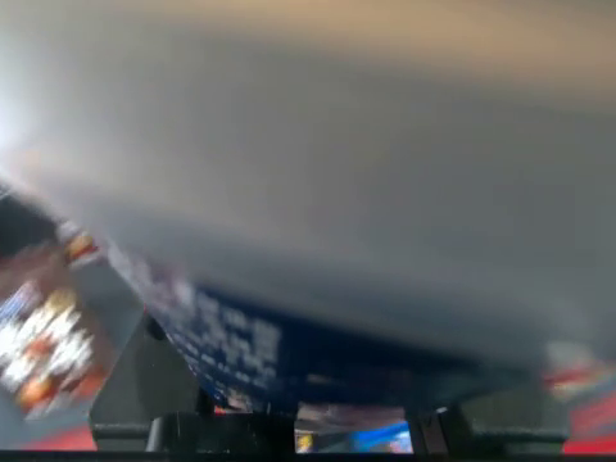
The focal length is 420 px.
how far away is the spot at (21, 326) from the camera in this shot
301 millimetres.
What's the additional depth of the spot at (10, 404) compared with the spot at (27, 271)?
69 millimetres.
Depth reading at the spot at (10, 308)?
290 millimetres.
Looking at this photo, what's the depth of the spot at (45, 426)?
345 millimetres.
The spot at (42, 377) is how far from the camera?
333 millimetres.
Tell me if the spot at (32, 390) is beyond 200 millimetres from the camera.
Yep.
